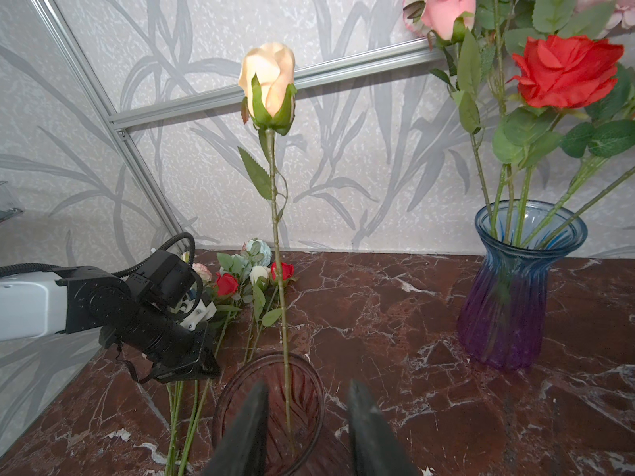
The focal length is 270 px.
Input: In the camera image, does the leaf at 618,134 fail to be on the gripper's left?
[A] no
[B] yes
Output: [B] yes
Input: Of the gripper's right or left sides in the wrist camera view, which one lacks the leaf at 618,134?
[A] right
[B] left
Output: [B] left
Input: Suppose someone nudged the vase at 501,319 closer to the gripper. In the camera's view, would it shift right or left?
[A] left
[B] right
Output: [A] left
Input: If this photo were mirrored top-to-bottom, would the long stem at 268,133 appear on the right or left of the vase at 501,319?
[A] right
[B] left
Output: [B] left
